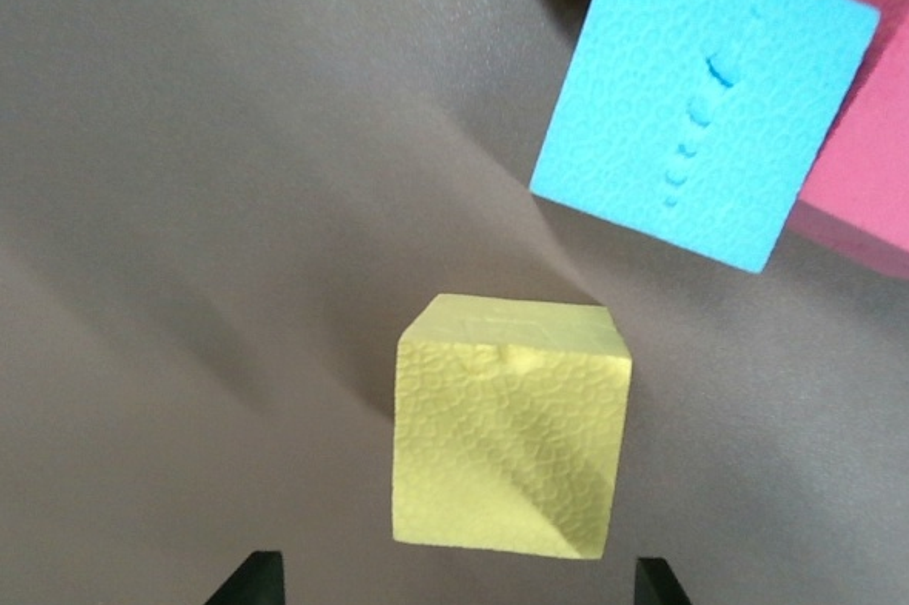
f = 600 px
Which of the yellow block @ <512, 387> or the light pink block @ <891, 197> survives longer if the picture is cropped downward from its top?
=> The yellow block
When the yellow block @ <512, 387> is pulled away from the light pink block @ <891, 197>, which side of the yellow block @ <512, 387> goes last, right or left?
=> Right
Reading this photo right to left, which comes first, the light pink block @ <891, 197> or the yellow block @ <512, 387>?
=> The light pink block
